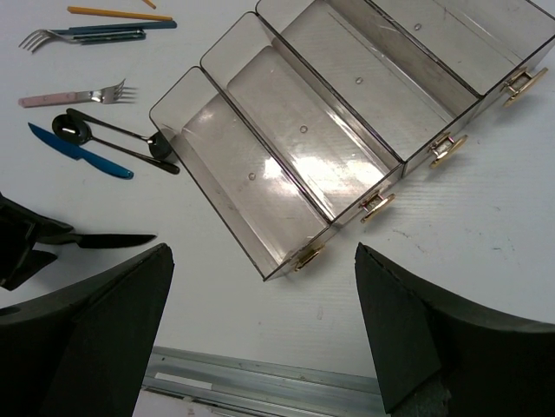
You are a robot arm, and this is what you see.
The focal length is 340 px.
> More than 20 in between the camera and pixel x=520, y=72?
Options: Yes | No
No
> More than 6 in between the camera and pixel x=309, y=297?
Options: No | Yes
Yes
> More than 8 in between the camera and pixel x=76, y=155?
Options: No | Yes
Yes
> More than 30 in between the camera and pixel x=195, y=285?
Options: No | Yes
No
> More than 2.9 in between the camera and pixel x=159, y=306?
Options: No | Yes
Yes
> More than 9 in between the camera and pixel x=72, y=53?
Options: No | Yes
Yes
